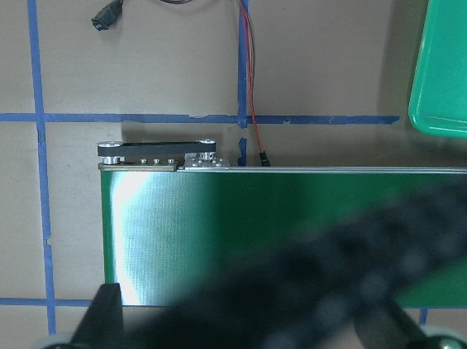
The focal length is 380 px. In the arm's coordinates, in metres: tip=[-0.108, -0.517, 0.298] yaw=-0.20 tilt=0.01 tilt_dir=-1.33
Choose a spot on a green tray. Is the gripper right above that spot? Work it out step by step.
Green tray: pixel (438, 101)
Where the gripper would land: (217, 180)
Offset right in the image ≈ 0.260 m
Offset up in the image ≈ 0.076 m
Image right, in the arm's axes = (cos(yaw), sin(yaw)) = (cos(-0.20), sin(-0.20)) = (0.980, -0.199)
Image up, in the arm's axes = (-sin(yaw), cos(yaw)) = (0.199, 0.980)
Move = offset right · image right + offset up · image up = 0.260 · (0.980, -0.199) + 0.076 · (0.199, 0.980) = (0.270, 0.023) m
New position = tip + move = (-0.108, -0.517) + (0.270, 0.023) = (0.162, -0.494) m
Length of the move = √(0.270² + 0.023²) = 0.271 m
Lined up (within 0.02 m)? 0.271 ≥ 0.02, so no
